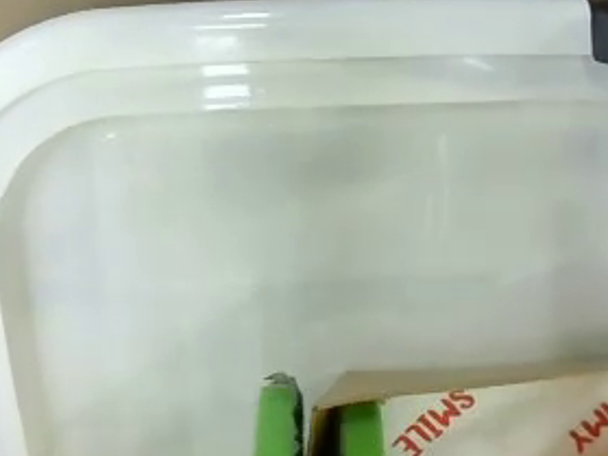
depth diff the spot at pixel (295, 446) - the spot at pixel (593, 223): -0.029 meters
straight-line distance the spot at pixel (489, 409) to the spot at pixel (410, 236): 0.044 meters
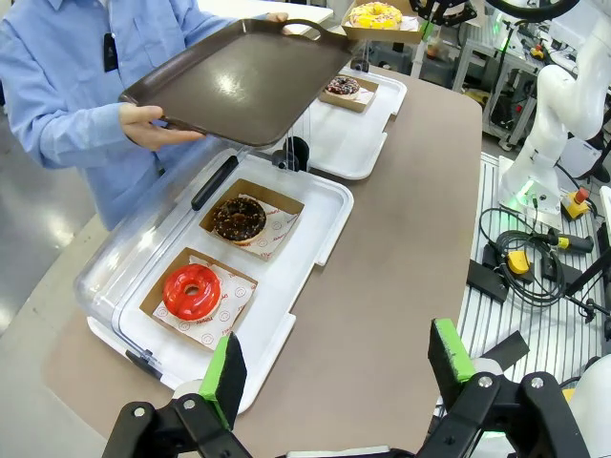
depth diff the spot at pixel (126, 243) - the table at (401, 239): -0.243 meters
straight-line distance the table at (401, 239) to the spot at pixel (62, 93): 0.662 meters
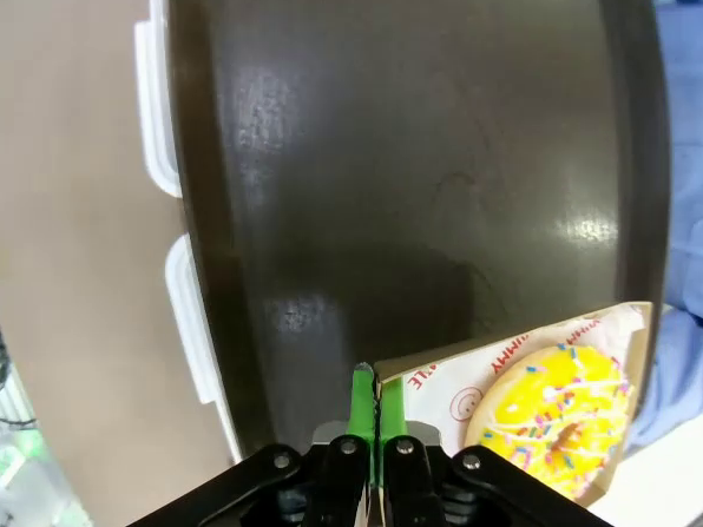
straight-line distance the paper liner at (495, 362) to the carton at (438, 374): 0.026 meters
